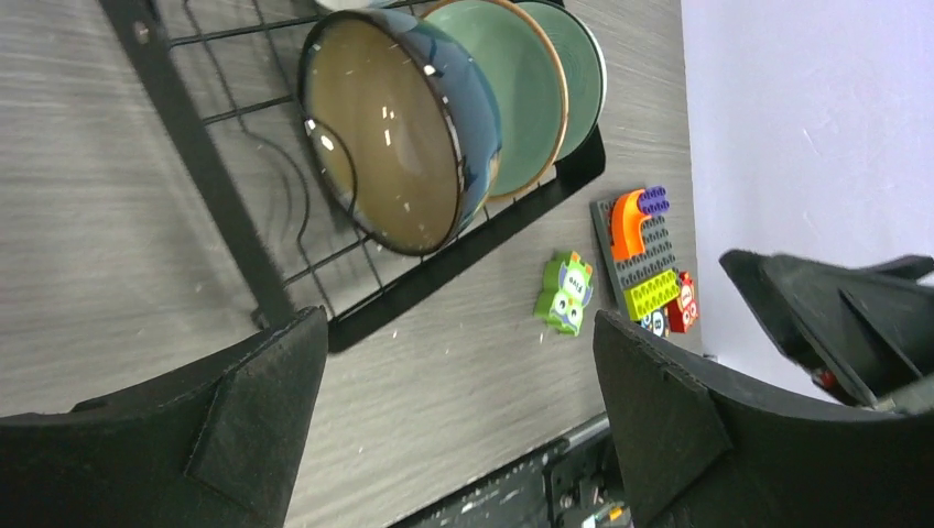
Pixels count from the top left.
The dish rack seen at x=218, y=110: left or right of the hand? left
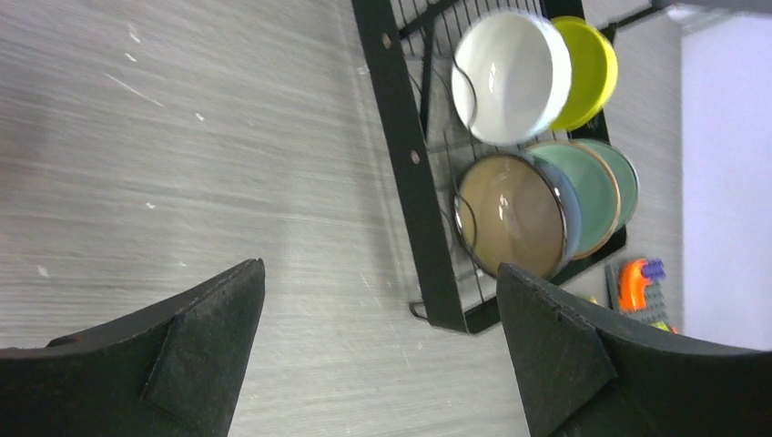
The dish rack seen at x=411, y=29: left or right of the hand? right
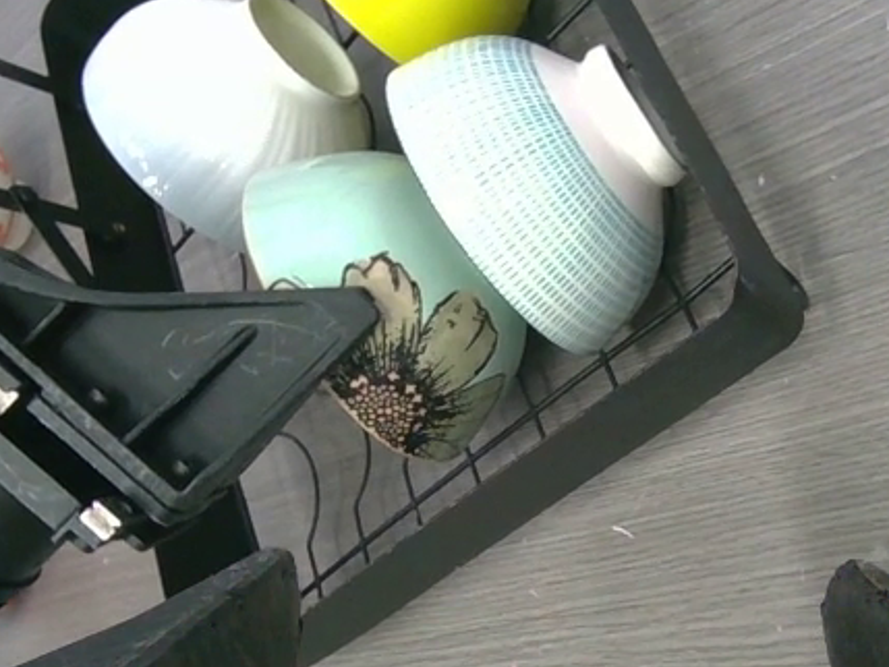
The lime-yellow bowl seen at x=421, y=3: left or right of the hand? left
